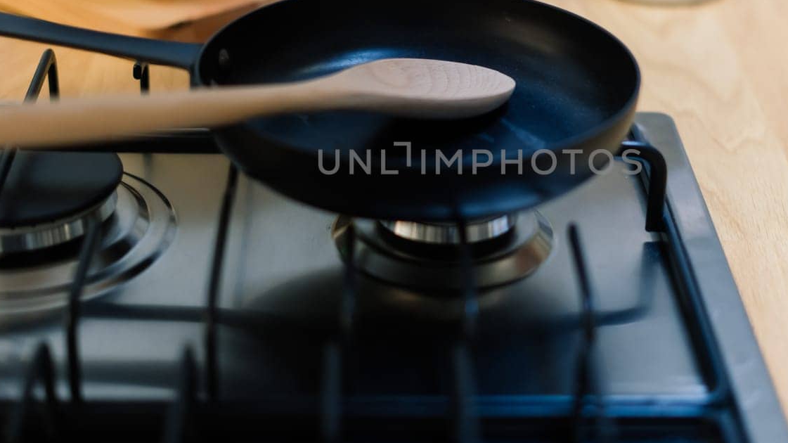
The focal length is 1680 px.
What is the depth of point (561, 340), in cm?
66.2
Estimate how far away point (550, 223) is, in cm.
73.5
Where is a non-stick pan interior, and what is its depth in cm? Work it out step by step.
Position in the image: (437, 30)
Opposite edges: (207, 53), (636, 81)
Apparent span = sqrt((636 - 207)**2 + (81 - 53)**2) = 430 px
Real span ~ 19.5 cm
Distance from the camera = focal length * real span / apparent span = 1680 * 19.5 / 430 = 76.2 cm
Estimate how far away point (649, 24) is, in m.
0.977
